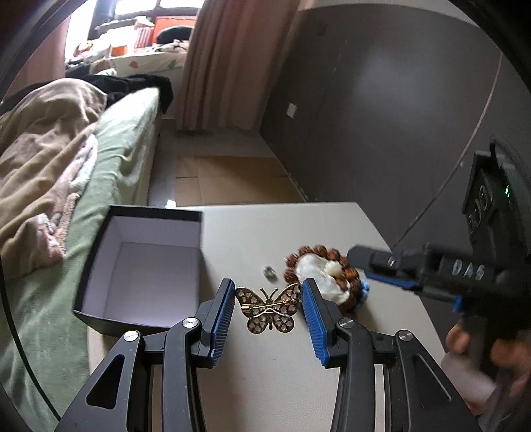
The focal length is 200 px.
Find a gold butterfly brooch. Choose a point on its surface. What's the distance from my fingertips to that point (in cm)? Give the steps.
Where the fingertips would meet: pixel (266, 284), depth ~ 13.1 cm
Gold butterfly brooch: pixel (262, 312), depth ~ 11.9 cm
Forward = object depth - fingertip depth = 11.9 - 13.1 = -1.2 cm
Right of the fingertips ~ -0.2 cm
Down from the fingertips ~ 1.6 cm
Straight-line distance = sqrt(forward**2 + right**2 + down**2) = sqrt((-1.2)**2 + (-0.2)**2 + 1.6**2) = 2.0 cm
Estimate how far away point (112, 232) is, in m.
0.166
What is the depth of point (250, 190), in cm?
104.6
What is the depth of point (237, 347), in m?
0.165
